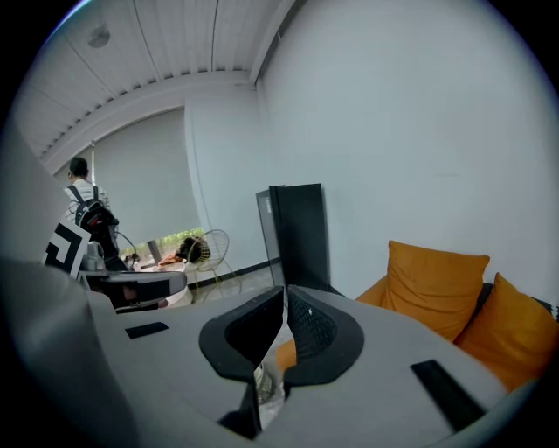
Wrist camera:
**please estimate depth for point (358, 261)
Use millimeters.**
779 millimeters

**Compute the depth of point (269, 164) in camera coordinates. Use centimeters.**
170 centimeters

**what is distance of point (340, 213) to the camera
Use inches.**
34 inches

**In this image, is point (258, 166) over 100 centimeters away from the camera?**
yes

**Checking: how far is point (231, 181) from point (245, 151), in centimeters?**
43 centimeters

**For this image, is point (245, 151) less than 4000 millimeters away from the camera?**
yes

